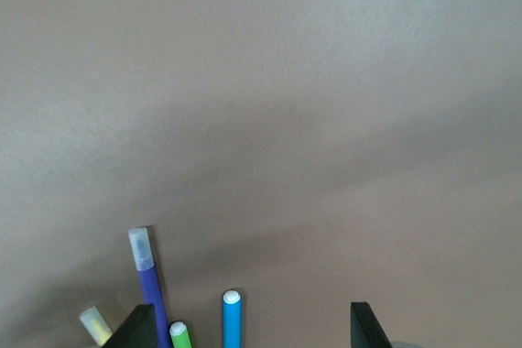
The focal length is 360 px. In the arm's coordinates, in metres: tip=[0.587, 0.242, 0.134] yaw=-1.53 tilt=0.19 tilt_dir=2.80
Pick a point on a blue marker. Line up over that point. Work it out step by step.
Blue marker: at (137, 235)
Where the gripper would land: (273, 206)
Offset right in the picture ≈ -0.116 m
Offset up in the picture ≈ -0.024 m
Picture right, in the arm's axes = (cos(yaw), sin(yaw)) = (cos(-1.53), sin(-1.53)) = (0.041, -0.999)
Picture up, in the arm's axes = (-sin(yaw), cos(yaw)) = (0.999, 0.041)
Move = offset right × picture right + offset up × picture up = -0.116 × (0.041, -0.999) + (-0.024) × (0.999, 0.041) = (-0.029, 0.115) m
New position = tip + move = (0.587, 0.242) + (-0.029, 0.115) = (0.558, 0.357) m
Distance to move = √((-0.029)² + 0.115²) = 0.119 m
Lined up already (within 0.02 m)? 0.119 ≥ 0.02, so no
